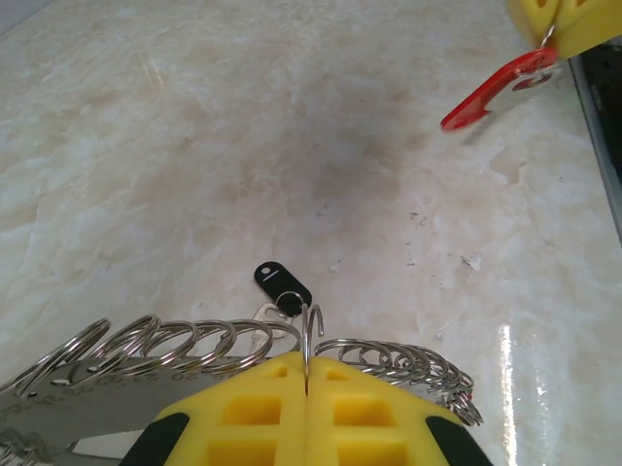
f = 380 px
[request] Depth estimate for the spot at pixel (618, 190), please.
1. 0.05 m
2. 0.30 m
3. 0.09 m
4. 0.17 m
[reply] 2
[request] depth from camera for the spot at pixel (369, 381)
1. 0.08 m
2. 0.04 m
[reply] 1
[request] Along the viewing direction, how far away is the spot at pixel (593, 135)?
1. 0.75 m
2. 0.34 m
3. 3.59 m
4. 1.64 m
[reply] 2
